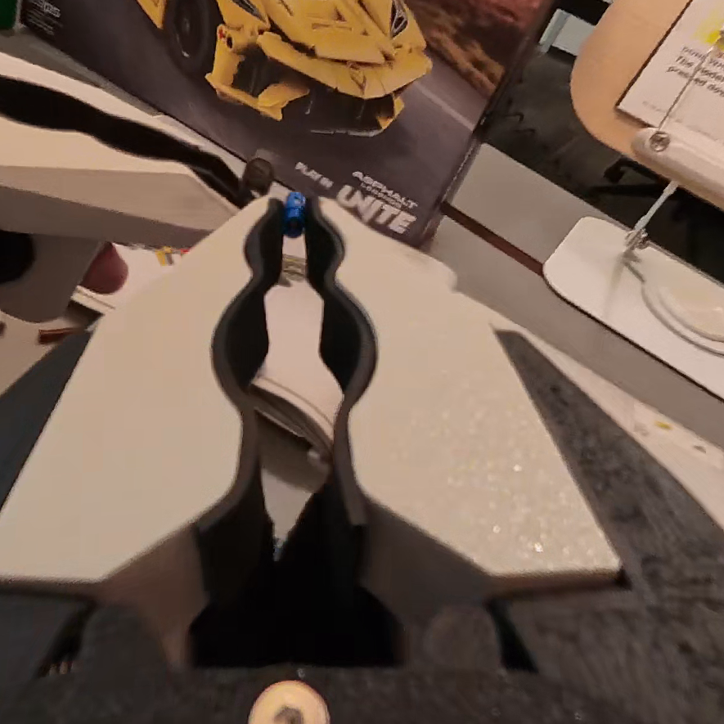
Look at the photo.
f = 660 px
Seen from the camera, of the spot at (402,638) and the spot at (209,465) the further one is the spot at (402,638).
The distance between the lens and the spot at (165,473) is 7.5 cm.
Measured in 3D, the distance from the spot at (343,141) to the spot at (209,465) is 39.8 cm.
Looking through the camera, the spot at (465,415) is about 8.5 cm away.
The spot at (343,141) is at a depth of 43.8 cm.
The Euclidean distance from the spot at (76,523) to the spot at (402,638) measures 20.2 cm.
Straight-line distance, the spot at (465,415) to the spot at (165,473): 3.6 cm.
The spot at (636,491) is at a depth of 7.8 cm.
